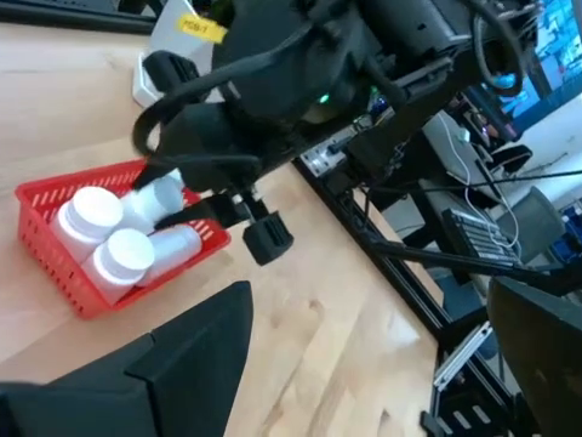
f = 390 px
Query: Does the left side of the frame lie nearer to the red basket at (41, 194) than the right side does?
(A) yes
(B) no
Result: (A) yes
Query: Between saying the red basket at (41, 194) is on the photo's right and saying it is on the photo's left, which is the mistake, the first or the second?
(A) the second
(B) the first
Result: (B) the first
Query: To centre the white cylinder at (90, 214), which direction would be counterproductive to pan, left or right?
(A) right
(B) left
Result: (A) right
